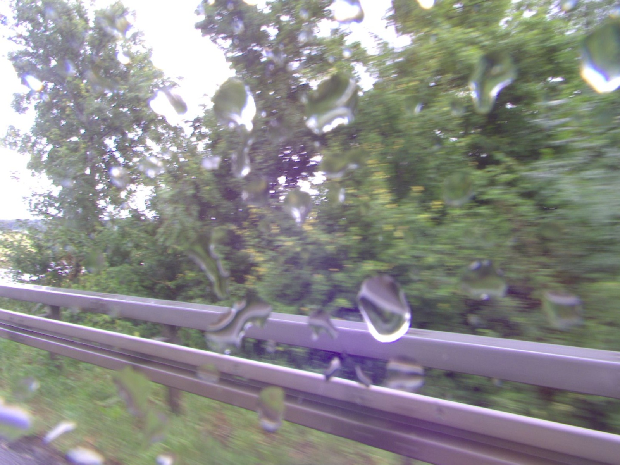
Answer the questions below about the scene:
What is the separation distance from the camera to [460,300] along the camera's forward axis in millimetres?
4127

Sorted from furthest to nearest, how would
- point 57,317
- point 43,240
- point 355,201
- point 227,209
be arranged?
point 43,240 → point 57,317 → point 227,209 → point 355,201

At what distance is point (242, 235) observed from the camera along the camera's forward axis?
20.6 feet

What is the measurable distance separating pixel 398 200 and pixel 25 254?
7.55 meters

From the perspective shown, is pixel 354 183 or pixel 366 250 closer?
pixel 366 250

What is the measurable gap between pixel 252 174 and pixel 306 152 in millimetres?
1367

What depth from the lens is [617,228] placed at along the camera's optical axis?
301 centimetres

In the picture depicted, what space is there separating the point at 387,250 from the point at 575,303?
72.5 inches

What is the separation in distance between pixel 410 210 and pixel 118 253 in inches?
233

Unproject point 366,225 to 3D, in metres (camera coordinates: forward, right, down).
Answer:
(4.71, 0.70, -0.08)

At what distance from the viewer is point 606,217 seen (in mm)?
2793

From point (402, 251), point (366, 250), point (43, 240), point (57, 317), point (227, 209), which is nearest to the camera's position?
point (402, 251)

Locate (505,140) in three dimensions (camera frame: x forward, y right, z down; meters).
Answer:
(6.28, 3.19, -1.44)

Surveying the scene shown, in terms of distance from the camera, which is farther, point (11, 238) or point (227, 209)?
point (11, 238)

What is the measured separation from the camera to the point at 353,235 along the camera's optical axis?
461 centimetres

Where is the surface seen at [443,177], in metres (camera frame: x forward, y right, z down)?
(5.25, 1.83, -0.72)

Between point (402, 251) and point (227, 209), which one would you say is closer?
point (402, 251)

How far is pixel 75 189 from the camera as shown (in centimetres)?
841

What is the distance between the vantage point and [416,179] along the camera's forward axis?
5228 mm

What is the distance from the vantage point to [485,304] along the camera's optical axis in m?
4.38

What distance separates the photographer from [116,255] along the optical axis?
7.68 metres

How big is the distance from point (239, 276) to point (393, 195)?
2768mm

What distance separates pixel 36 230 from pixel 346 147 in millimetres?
6883
